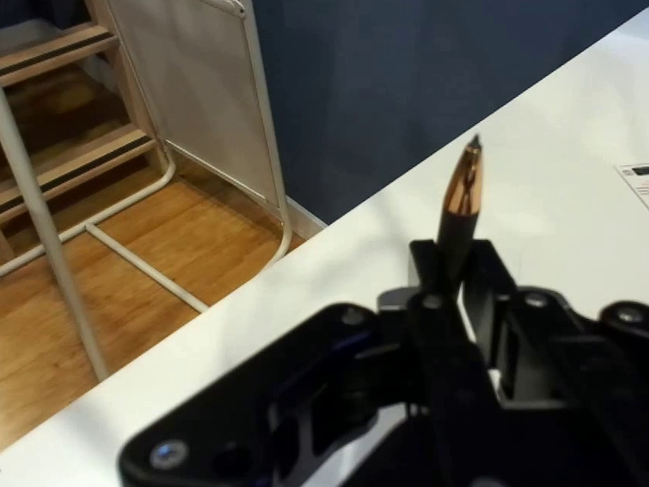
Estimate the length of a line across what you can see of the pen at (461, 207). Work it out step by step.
True span ≈ 1.0 cm
Edges: (442, 202), (480, 212)
Span in the image = √((480 - 442)² + (212 - 202)²) = 39 px
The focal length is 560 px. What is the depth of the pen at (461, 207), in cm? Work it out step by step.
Depth = focal length · true span / span in the image = 560 · 1.0 / 39 = 14.4 cm
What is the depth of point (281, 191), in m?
1.148
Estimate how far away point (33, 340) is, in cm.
108.2
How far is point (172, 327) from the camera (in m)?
1.124
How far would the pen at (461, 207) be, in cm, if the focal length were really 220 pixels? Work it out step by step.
Depth = focal length · true span / span in the image = 220 · 1.0 / 39 = 5.6 cm
